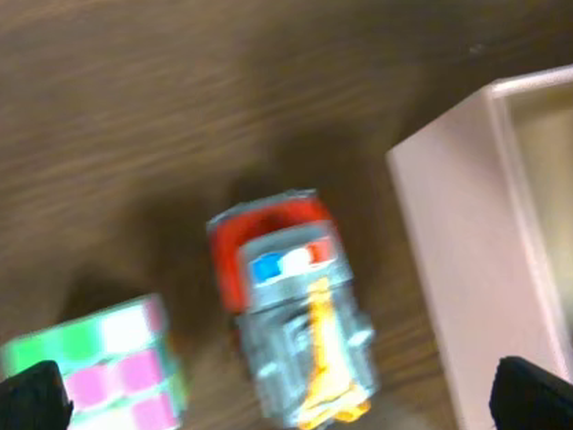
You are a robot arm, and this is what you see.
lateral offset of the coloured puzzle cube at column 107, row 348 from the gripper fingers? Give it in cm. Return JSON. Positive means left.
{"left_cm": 7.2}

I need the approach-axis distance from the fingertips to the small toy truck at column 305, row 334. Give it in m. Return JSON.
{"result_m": 0.070}

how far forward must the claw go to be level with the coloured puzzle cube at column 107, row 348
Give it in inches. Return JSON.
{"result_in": 2.8}

